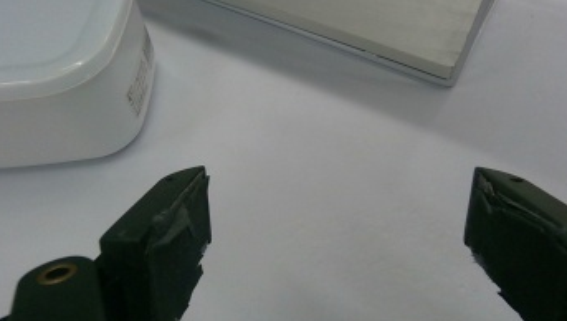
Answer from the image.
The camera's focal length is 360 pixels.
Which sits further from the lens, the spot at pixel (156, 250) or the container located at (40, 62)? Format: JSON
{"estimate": "container located at (40, 62)"}
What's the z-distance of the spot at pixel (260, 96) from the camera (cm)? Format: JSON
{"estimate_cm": 23.9}
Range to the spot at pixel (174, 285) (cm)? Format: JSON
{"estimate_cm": 7.5}
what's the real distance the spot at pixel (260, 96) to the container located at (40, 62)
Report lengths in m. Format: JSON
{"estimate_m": 0.117}
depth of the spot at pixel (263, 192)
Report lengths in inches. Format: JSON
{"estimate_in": 7.7}
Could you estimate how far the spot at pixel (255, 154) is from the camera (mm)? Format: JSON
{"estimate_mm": 211}
